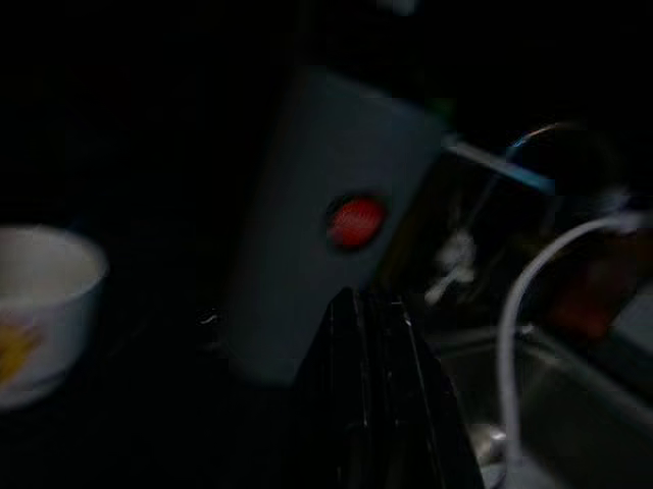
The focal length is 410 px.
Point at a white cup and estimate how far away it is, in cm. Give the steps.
Position in the image: (53, 270)
Edge pixels: (54, 228), (54, 389)
Size in pixels = 389 - 228 = 161 px
Actual size: about 10.2 cm
Distance from the camera = focal length * actual size / size in pixels = 410 * 10.2 / 161 = 26.0 cm
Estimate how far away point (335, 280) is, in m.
0.30
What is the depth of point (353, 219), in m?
0.28
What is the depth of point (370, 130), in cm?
25.1
